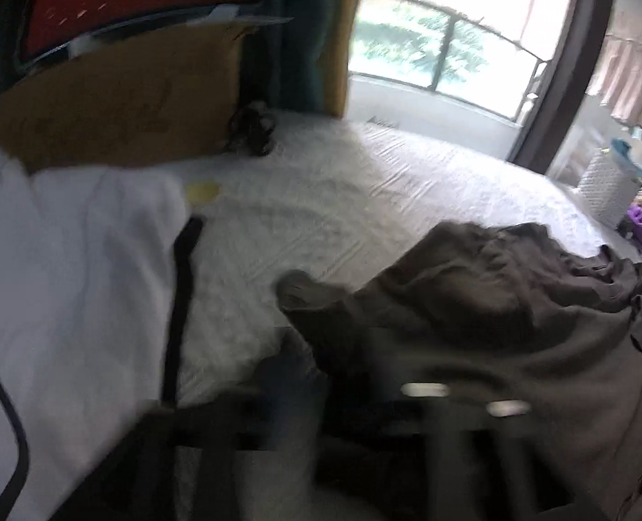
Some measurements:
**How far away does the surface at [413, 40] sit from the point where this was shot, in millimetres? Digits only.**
1297

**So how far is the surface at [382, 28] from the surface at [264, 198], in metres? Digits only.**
1.796

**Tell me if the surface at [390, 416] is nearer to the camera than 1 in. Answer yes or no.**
No.

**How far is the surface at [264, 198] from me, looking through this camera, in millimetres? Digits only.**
215

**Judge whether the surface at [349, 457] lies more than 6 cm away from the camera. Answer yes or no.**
Yes.

